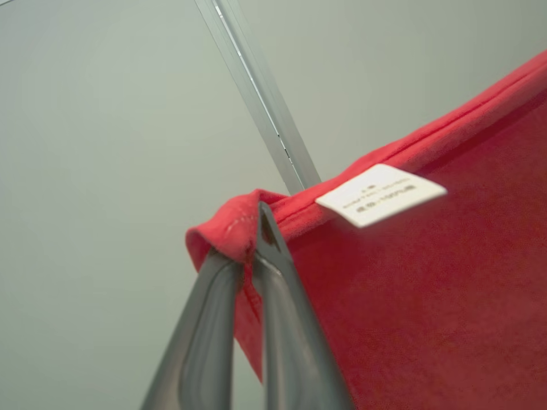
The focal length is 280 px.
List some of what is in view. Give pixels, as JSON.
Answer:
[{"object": "garment", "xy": [444, 285]}, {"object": "white label", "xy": [381, 193]}]

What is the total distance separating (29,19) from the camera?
368 millimetres

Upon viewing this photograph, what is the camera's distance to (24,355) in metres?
0.432

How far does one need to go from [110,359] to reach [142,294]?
0.134m

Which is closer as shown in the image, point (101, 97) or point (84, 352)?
point (101, 97)

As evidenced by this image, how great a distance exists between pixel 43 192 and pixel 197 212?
255 millimetres

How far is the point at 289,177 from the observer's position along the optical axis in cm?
52.3

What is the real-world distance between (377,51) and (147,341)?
68.8 centimetres

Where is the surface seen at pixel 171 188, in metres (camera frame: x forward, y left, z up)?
(0.464, 0.175, 0.029)

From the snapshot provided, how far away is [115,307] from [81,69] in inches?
16.20

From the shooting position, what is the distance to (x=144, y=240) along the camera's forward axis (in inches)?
18.48

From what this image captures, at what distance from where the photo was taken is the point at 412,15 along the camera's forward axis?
53.7 centimetres

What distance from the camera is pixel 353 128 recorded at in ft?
1.789

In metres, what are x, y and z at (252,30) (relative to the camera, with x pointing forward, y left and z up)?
(0.474, 0.037, 0.307)

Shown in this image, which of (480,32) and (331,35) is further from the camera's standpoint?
(480,32)

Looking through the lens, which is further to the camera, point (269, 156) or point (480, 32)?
point (480, 32)

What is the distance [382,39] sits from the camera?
531mm

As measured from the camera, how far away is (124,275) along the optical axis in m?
0.468
